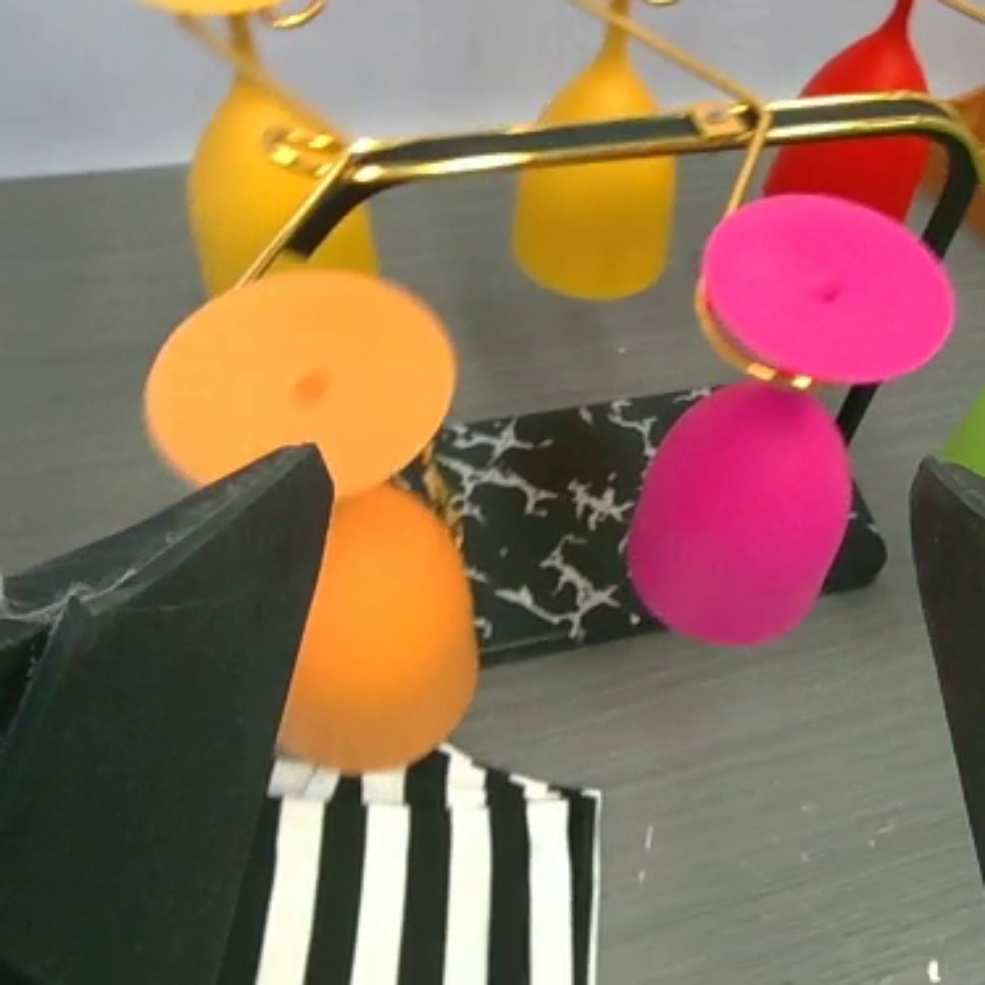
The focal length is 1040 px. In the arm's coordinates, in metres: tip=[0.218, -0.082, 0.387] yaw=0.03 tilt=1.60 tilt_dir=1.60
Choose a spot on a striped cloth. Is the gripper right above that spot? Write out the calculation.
Striped cloth: at (435, 873)
Going straight down, the gripper lands at: (515, 981)
Offset right in the image ~ -0.038 m
Offset up in the image ~ 0.039 m
Image right, in the arm's axes = (cos(yaw), sin(yaw)) = (cos(0.03), sin(0.03)) = (1.000, 0.030)
Image up, in the arm's axes = (-sin(yaw), cos(yaw)) = (-0.030, 1.000)
Move = offset right * image right + offset up * image up = -0.038 * (1.000, 0.030) + 0.039 * (-0.030, 1.000) = (-0.039, 0.038) m
Target = tip + move = (0.218, -0.082) + (-0.039, 0.038) = (0.179, -0.044) m
Length of the move = sqrt((-0.039)**2 + 0.038**2) = 0.054 m
Lined up (within 0.02 m)? 0.054 >= 0.02, so no
